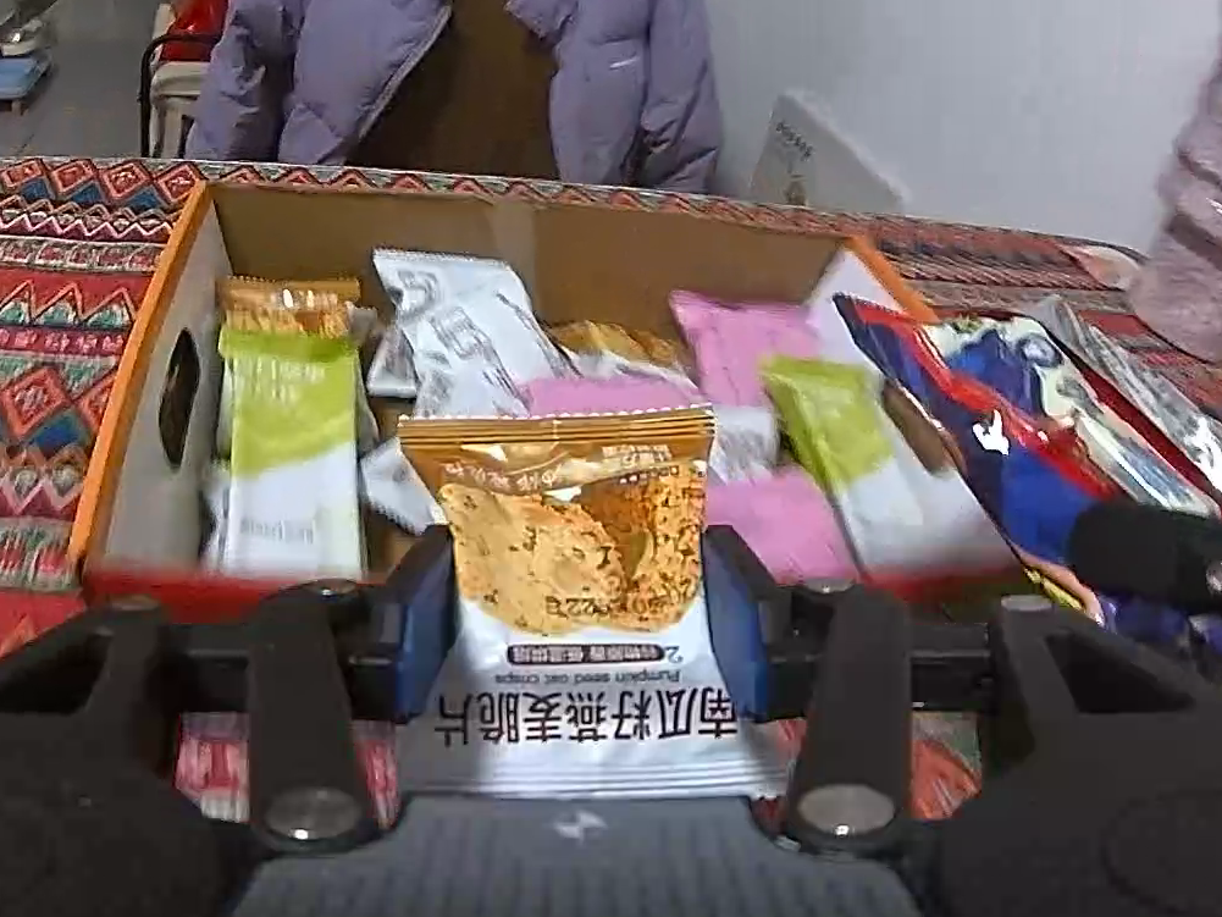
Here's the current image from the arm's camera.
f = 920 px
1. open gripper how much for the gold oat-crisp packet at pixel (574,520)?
3.9 cm
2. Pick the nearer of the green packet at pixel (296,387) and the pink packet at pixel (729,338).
The green packet
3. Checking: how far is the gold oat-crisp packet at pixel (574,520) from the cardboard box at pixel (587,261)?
30.2 cm
